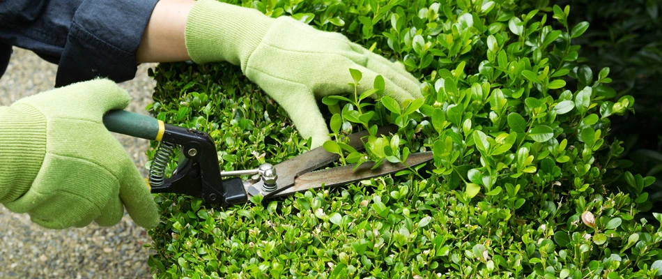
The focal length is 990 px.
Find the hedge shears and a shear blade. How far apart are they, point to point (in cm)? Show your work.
Hedge shears: at (262, 177), depth ≈ 94.8 cm
Shear blade: at (350, 174), depth ≈ 95.2 cm
Difference across the image ≈ 8.5 cm
Depth difference = 95.2 - 94.8 = 0.4 cm
Straight-line distance = sqrt(difference across the image^2 + depth difference^2) = sqrt(8.5^2 + 0.4^2) = 8.5 cm
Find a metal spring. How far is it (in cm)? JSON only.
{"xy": [160, 164], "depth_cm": 93.8}
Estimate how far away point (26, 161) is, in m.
0.85
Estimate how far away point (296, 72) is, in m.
1.00
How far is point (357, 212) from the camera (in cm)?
91.7
